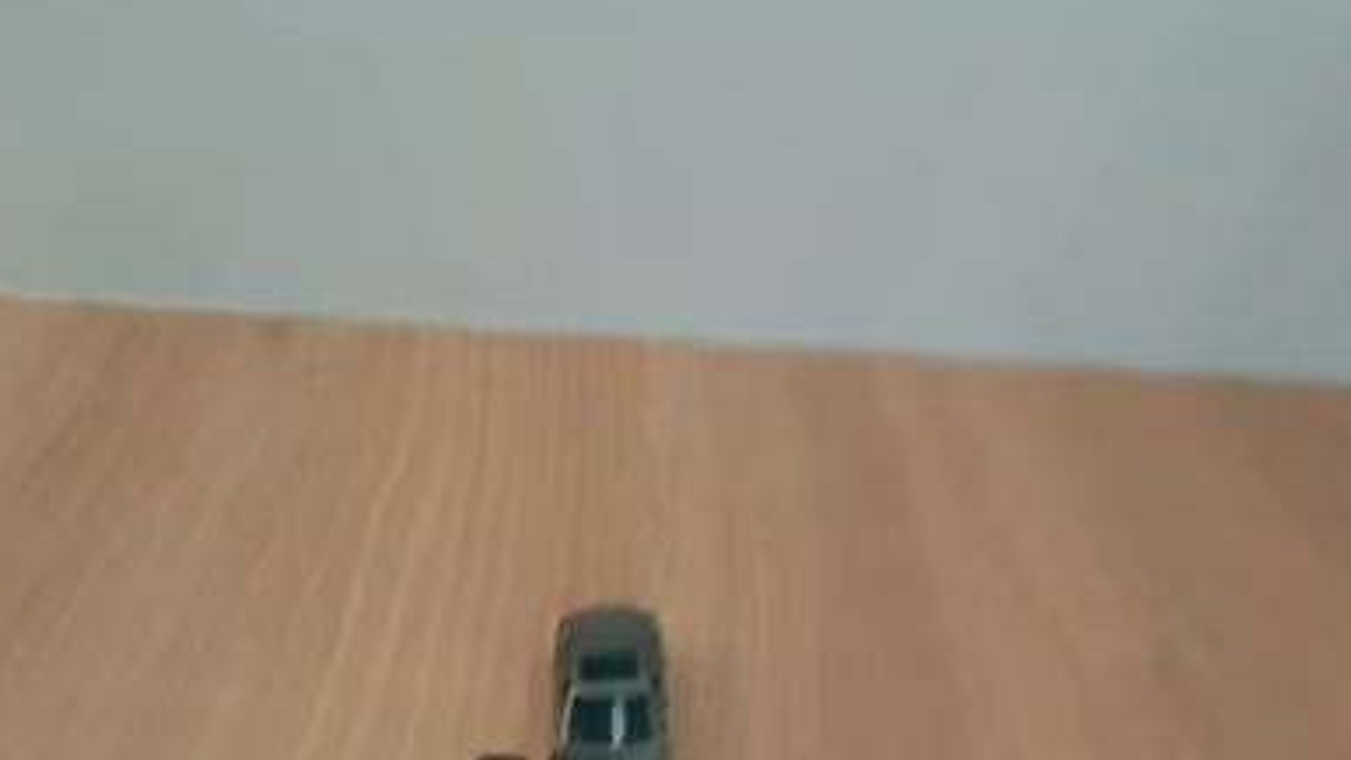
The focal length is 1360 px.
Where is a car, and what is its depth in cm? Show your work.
Location: (610, 691)
Edges: (559, 717), (667, 710)
Span in pixels = √((667 − 559)² + (717 − 710)²) = 108 px
Real span ≈ 2.5 cm
Depth = focal length × real span ÷ span in pixels = 1360 × 2.5 ÷ 108 = 31.5 cm
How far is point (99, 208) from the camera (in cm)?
46.4
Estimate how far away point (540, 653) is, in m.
0.346
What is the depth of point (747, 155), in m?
0.462
